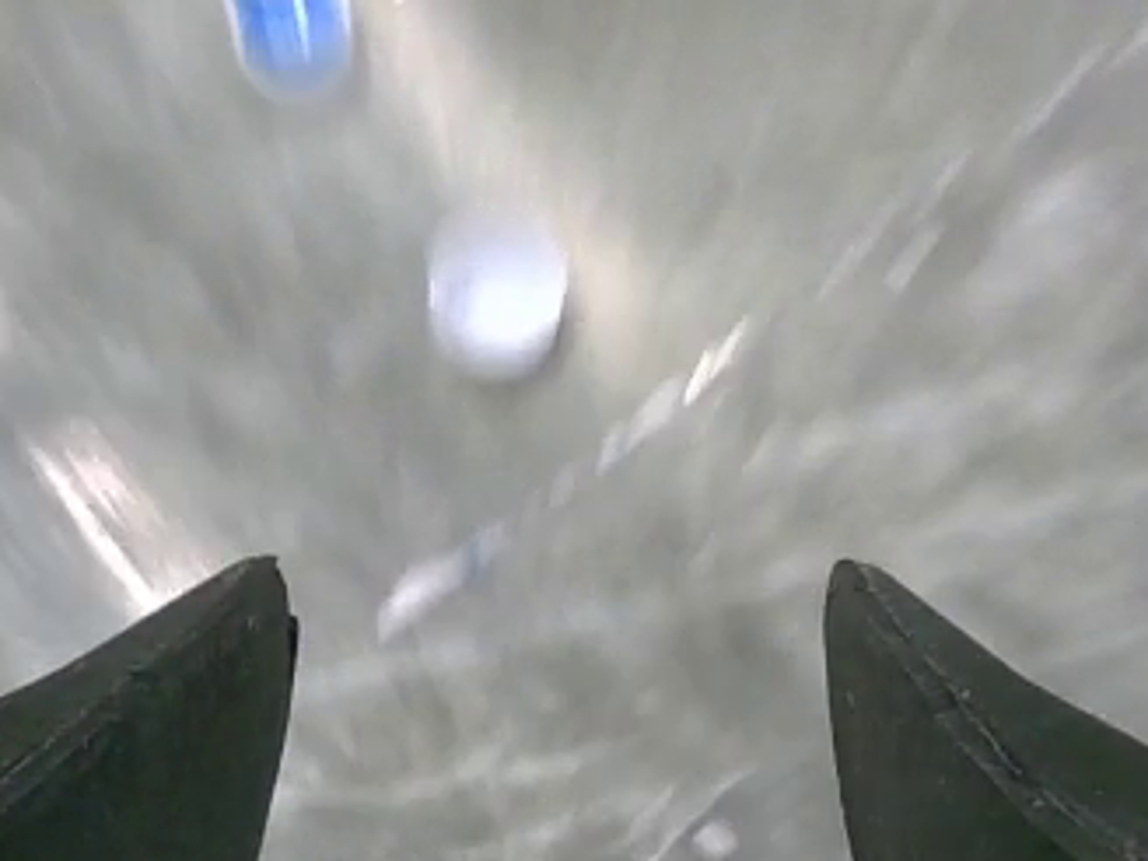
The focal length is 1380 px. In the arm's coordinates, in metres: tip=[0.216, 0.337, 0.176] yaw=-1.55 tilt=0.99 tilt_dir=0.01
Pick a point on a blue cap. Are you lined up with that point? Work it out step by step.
Blue cap: pixel (288, 1)
Going straight down, the gripper lands at: (573, 591)
Error right in the image: about -0.066 m
Error up in the image: about 0.133 m
Image right, in the arm's axes = (cos(yaw), sin(yaw)) = (cos(-1.55), sin(-1.55)) = (0.021, -1.000)
Image up, in the arm's axes = (-sin(yaw), cos(yaw)) = (1.000, 0.021)
Move = error right * image right + error up * image up = -0.066 * (0.021, -1.000) + 0.133 * (1.000, 0.021) = (0.132, 0.069) m
Goal = tip + move = (0.216, 0.337) + (0.132, 0.069) = (0.348, 0.406) m
Length of the move = sqrt(0.132^2 + 0.069^2) = 0.149 m
Lined up (within 0.02 m)? 0.149 >= 0.02, so no
